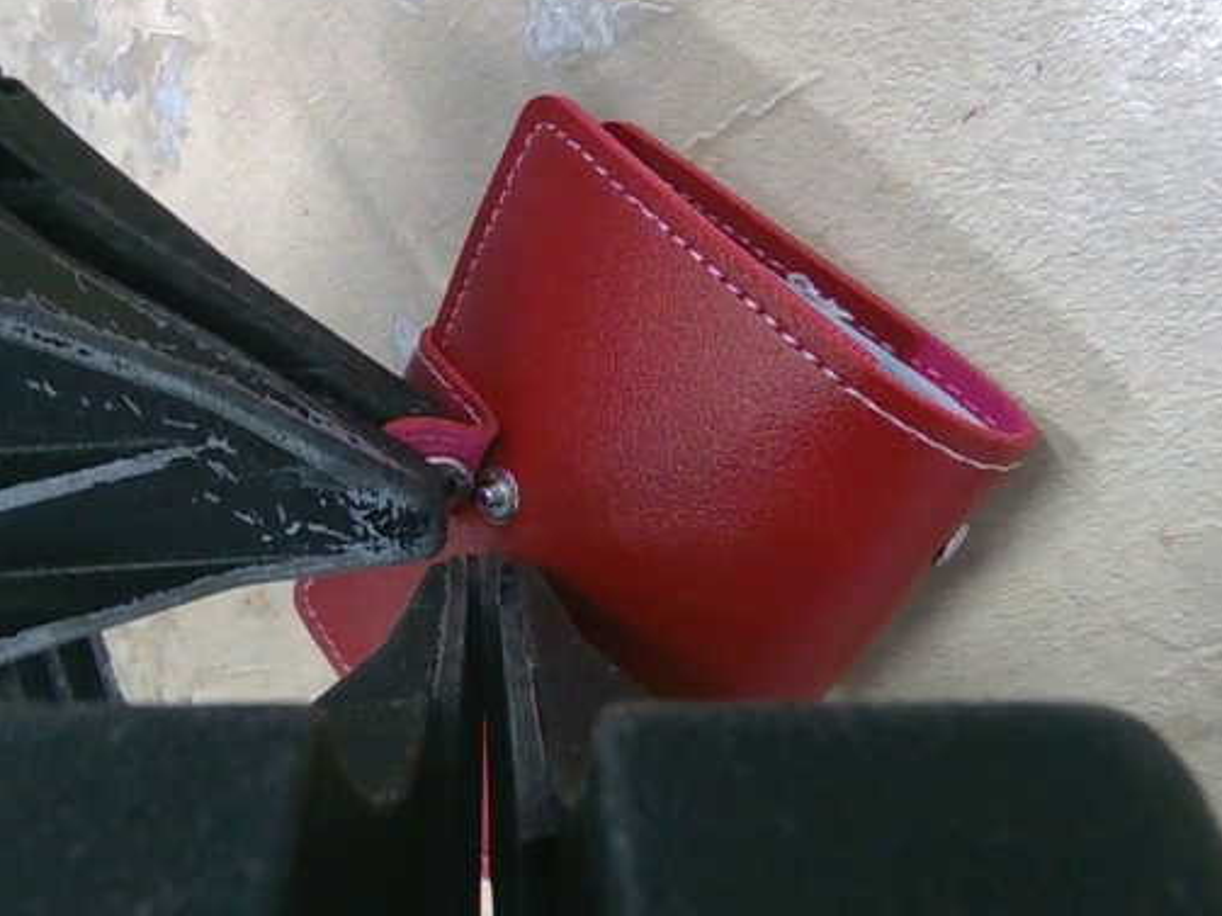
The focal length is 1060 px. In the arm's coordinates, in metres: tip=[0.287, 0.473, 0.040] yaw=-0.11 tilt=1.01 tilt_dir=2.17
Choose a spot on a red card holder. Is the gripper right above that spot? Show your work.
Red card holder: at (744, 436)
Going straight down, the gripper lands at: (507, 529)
Error right in the image: about 0.037 m
Error up in the image: about 0.019 m
Image right, in the arm's axes = (cos(yaw), sin(yaw)) = (cos(-0.11), sin(-0.11)) = (0.994, -0.110)
Image up, in the arm's axes = (-sin(yaw), cos(yaw)) = (0.110, 0.994)
Move = error right * image right + error up * image up = 0.037 * (0.994, -0.110) + 0.019 * (0.110, 0.994) = (0.039, 0.015) m
Goal = tip + move = (0.287, 0.473) + (0.039, 0.015) = (0.326, 0.488) m
Length of the move = sqrt(0.039^2 + 0.015^2) = 0.042 m
Lined up (within 0.02 m)? 0.042 >= 0.02, so no
